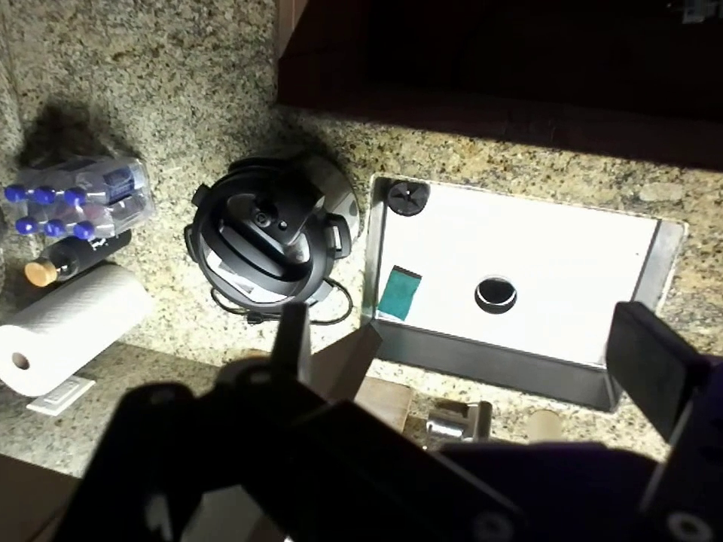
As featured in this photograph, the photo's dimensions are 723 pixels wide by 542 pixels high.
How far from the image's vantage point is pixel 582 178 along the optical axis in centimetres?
90.3

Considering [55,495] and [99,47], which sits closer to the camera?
[55,495]

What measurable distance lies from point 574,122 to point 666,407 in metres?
1.14

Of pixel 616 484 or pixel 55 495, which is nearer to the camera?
pixel 616 484

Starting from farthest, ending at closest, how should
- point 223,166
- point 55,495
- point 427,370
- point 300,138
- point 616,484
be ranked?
point 427,370
point 223,166
point 300,138
point 55,495
point 616,484

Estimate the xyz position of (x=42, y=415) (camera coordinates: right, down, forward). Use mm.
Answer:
(-638, 291, 1102)

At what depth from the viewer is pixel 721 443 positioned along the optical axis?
0.09 metres

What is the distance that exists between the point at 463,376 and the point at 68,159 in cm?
92.2

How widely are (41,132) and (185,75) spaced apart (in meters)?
0.34

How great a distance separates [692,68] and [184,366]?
152.0 centimetres

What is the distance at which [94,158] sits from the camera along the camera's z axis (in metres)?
1.10

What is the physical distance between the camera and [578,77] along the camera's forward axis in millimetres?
1569

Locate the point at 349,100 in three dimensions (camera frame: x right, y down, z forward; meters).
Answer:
(-0.024, -0.343, 1.111)

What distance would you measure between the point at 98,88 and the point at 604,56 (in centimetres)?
129.5

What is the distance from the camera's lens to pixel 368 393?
1.14 metres

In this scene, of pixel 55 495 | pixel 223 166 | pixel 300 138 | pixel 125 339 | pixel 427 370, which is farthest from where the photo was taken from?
pixel 125 339

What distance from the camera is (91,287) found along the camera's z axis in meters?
1.16

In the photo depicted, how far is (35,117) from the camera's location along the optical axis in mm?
1088

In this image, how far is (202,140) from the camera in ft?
3.48

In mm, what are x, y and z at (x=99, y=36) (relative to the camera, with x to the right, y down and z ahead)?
(-490, -438, 1029)

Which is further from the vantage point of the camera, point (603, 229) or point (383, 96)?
point (383, 96)

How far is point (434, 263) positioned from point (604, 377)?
430 millimetres

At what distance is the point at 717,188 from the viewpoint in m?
0.86
